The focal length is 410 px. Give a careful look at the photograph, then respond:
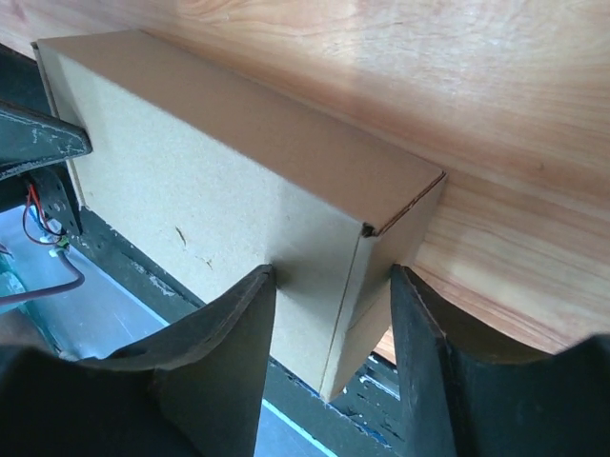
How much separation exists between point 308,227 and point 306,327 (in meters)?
0.044

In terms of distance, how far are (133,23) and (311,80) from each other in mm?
119

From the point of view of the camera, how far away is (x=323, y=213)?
0.120 metres

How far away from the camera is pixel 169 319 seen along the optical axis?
1.210 ft

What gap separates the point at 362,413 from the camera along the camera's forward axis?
244mm

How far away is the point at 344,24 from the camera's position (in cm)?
14.2

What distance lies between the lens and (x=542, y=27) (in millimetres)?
105

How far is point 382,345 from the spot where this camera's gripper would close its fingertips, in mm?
82

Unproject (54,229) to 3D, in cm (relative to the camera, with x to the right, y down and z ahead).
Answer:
(-28.2, 0.2, 47.8)

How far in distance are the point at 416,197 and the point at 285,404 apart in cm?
23.0

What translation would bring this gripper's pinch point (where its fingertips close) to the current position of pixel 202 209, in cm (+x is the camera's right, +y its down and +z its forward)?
(-4.3, -2.4, 1.0)

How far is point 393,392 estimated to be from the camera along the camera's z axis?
22.1 cm

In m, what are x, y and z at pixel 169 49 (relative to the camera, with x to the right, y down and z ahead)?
(-0.064, -0.085, 0.197)

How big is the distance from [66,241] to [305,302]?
0.419 m

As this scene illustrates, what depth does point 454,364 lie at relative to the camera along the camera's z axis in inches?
2.58

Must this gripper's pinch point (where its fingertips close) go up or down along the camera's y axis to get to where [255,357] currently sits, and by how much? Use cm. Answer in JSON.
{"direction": "down", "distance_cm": 1.7}

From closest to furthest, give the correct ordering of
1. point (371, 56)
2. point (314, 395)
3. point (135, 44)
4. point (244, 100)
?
point (371, 56) → point (244, 100) → point (135, 44) → point (314, 395)

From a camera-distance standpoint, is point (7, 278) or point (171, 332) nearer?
point (171, 332)

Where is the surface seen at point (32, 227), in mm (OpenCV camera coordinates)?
(-338, -2, 529)

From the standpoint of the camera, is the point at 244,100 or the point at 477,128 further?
the point at 244,100

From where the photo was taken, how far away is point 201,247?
17.3cm

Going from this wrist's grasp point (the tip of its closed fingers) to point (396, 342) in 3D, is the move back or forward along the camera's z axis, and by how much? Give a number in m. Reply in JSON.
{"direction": "back", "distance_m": 0.029}

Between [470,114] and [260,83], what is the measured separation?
93mm

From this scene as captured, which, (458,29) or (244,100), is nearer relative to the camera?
(458,29)

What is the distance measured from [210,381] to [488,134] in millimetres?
109

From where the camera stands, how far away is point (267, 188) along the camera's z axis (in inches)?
5.13

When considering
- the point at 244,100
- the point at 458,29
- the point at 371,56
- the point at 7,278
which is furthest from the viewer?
the point at 7,278
